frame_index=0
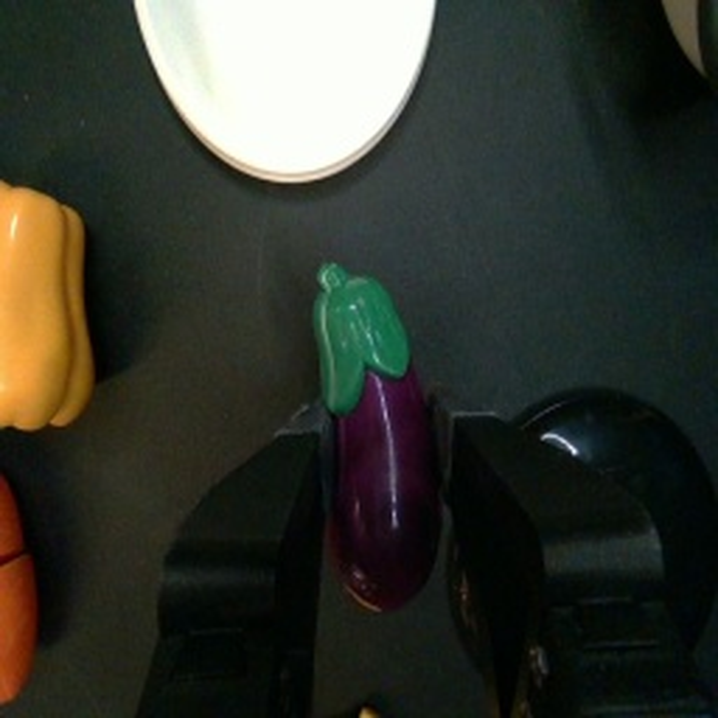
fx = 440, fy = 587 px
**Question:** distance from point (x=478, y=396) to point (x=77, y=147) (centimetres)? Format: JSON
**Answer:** {"estimate_cm": 18.2}

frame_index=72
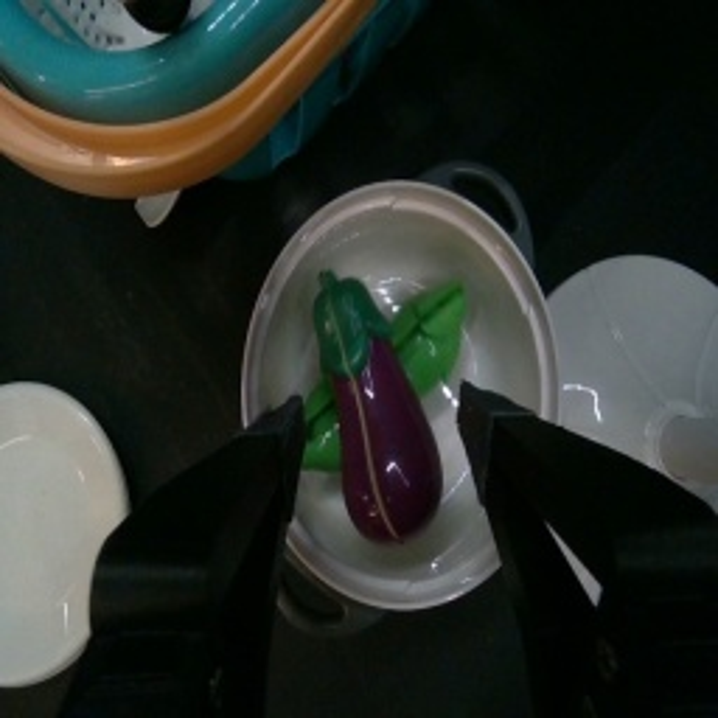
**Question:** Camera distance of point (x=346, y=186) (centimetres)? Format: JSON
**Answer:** {"estimate_cm": 22.8}

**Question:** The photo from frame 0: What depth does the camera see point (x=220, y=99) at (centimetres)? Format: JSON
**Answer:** {"estimate_cm": 17.0}

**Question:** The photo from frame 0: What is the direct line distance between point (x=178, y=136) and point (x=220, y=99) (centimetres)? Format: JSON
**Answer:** {"estimate_cm": 2.2}

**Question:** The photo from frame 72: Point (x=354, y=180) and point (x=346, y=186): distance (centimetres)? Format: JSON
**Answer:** {"estimate_cm": 0.5}

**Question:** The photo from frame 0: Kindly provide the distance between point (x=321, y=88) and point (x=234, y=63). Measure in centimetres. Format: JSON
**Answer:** {"estimate_cm": 3.4}

